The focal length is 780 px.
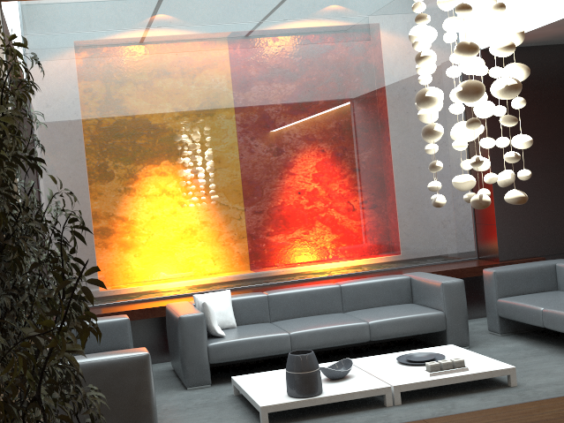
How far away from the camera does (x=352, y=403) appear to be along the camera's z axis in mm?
6014

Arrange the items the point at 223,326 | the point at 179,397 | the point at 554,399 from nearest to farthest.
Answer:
the point at 554,399, the point at 179,397, the point at 223,326

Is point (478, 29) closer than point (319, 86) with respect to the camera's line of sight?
Yes

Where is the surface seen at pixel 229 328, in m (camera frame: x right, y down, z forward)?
(-0.51, 1.12, 7.44)

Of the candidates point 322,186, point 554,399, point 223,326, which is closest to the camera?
point 554,399

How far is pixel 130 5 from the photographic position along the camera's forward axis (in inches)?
330

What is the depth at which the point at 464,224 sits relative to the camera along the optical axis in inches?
373

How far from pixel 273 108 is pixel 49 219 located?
9.03ft

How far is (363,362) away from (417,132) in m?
3.53

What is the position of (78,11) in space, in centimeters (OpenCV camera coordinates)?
(-217, -214, 824)

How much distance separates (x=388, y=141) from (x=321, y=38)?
142 cm

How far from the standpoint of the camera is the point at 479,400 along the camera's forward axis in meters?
5.83

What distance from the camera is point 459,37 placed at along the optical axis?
9417mm

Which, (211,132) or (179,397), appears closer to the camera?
(179,397)

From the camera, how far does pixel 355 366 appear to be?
660 centimetres

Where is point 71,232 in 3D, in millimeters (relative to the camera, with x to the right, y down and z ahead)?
(-736, 74, 2697)

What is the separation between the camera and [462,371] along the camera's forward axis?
6.10 meters

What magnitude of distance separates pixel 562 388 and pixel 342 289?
2.48 metres

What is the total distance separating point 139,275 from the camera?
8.42m

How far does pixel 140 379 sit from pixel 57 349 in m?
3.46

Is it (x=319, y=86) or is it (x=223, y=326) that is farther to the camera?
(x=319, y=86)

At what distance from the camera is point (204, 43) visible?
8606 millimetres

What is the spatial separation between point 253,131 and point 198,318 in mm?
2706
